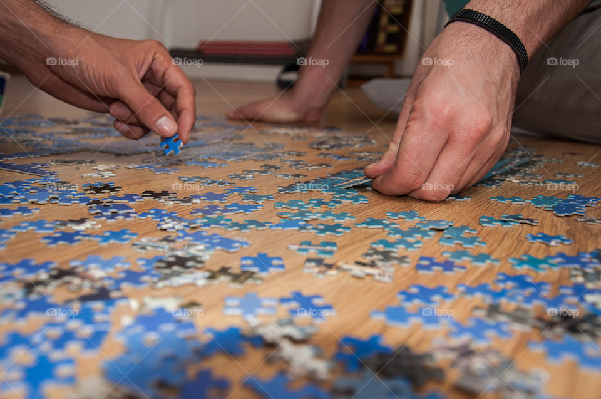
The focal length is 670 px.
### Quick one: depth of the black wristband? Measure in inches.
20.6 inches

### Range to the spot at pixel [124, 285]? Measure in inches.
14.9 inches

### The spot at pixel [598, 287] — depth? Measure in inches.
15.4 inches

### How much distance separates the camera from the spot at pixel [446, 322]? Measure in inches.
14.2 inches

